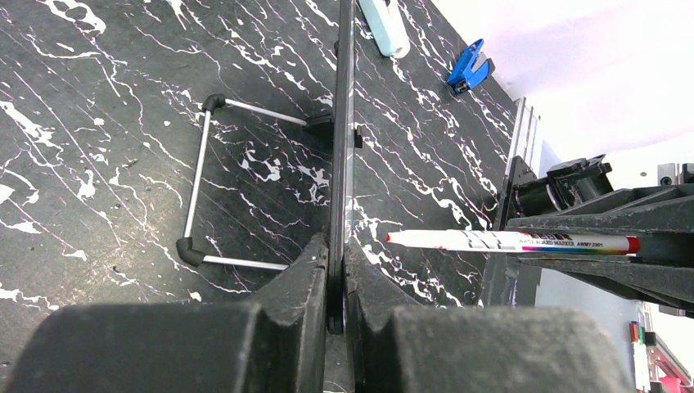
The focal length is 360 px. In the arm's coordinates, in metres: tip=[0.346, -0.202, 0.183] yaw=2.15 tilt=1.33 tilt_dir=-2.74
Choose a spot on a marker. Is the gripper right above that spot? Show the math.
Marker: at (456, 241)
Spot straight below the gripper: (209, 290)
Offset right in the image ≈ 0.055 m
Offset up in the image ≈ 0.005 m
Image right, in the arm's axes = (cos(yaw), sin(yaw)) = (cos(2.15), sin(2.15)) = (-0.547, 0.837)
Image up, in the arm's axes = (-sin(yaw), cos(yaw)) = (-0.837, -0.547)
Move = offset right × image right + offset up × image up = 0.055 × (-0.547, 0.837) + 0.005 × (-0.837, -0.547) = (-0.034, 0.043) m
Goal = tip + move = (0.346, -0.202) + (-0.034, 0.043) = (0.312, -0.159) m
Length of the move = √((-0.034)² + 0.043²) = 0.055 m
Lined up (within 0.02 m)? 0.055 ≥ 0.02, so no
